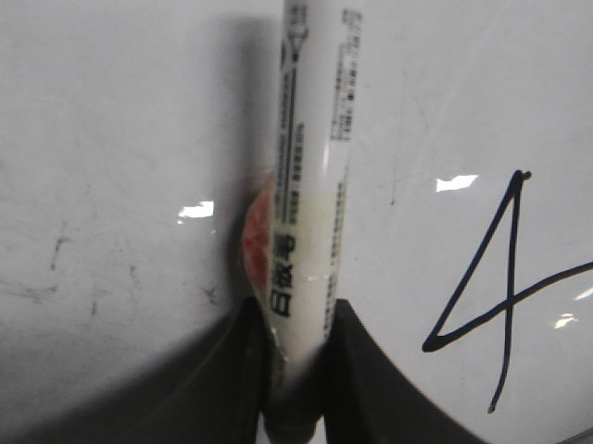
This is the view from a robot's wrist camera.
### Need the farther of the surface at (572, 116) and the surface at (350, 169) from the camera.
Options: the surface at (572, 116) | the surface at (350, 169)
the surface at (572, 116)

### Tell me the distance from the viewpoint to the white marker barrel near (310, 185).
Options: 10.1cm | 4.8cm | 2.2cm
10.1cm

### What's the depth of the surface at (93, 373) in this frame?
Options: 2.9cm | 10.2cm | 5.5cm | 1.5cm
10.2cm

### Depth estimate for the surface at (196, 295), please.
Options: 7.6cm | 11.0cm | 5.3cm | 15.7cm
11.0cm

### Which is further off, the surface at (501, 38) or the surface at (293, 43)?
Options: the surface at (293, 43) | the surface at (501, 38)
the surface at (501, 38)

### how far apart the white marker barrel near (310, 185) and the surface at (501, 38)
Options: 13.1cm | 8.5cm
8.5cm

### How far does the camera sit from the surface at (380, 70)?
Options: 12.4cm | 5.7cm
12.4cm

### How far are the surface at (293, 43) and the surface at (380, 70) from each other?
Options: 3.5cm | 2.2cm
3.5cm

